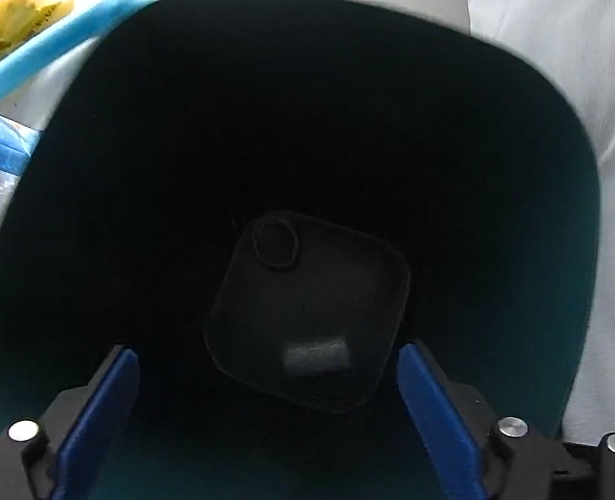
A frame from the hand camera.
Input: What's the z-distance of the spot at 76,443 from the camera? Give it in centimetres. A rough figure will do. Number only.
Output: 7
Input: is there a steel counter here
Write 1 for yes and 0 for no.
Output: 0
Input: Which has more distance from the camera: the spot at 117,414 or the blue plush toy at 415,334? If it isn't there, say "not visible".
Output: not visible
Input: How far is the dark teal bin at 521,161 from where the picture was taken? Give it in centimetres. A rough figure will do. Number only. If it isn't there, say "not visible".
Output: 16
